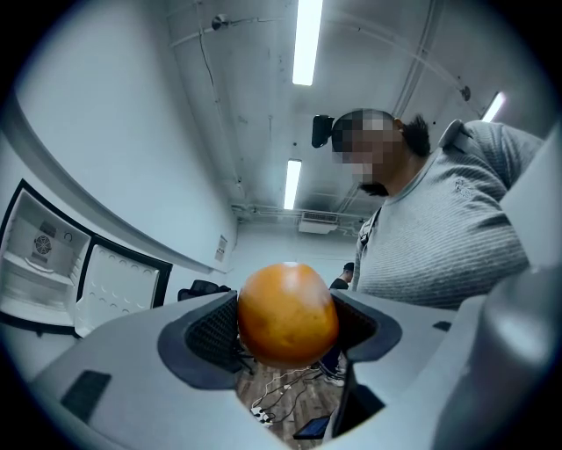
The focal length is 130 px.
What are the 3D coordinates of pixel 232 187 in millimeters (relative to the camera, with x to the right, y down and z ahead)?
(-1080, -855, 2762)

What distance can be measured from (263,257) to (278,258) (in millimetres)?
402

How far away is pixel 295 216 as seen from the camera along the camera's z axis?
3.55 m

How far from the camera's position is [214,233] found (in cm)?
255.4

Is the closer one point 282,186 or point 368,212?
point 282,186

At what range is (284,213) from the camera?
3527mm

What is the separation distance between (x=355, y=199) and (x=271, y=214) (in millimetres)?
2280

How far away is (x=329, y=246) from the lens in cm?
374.1

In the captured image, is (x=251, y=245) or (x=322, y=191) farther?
(x=251, y=245)

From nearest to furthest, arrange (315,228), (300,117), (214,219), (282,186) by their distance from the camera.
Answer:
(300,117) → (214,219) → (282,186) → (315,228)

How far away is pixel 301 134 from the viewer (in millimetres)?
1870

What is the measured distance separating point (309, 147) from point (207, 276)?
10.339ft

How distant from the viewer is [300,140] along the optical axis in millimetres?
1950

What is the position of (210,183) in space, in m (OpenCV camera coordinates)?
(-1.298, -0.790, 2.196)

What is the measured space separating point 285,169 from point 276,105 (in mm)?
1176

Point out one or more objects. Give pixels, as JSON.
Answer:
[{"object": "fridge", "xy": [39, 255]}, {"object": "orange", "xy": [288, 315]}]

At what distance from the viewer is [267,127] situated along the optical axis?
1.77 metres

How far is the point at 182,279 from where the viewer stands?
5.619 ft
